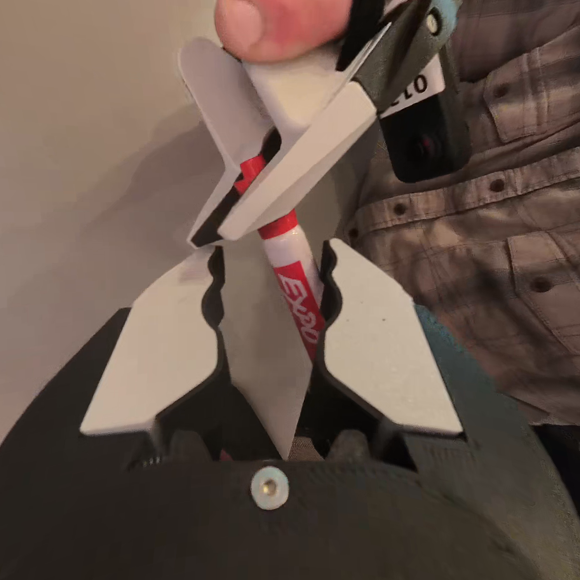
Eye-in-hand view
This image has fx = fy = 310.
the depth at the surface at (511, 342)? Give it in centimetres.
30.5cm
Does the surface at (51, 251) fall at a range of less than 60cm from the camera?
Yes
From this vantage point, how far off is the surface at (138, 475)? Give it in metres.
0.051m
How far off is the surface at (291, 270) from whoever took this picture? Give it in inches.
4.6in
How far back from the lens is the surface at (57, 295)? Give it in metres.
0.248m
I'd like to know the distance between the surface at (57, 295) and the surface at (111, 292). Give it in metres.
0.040m
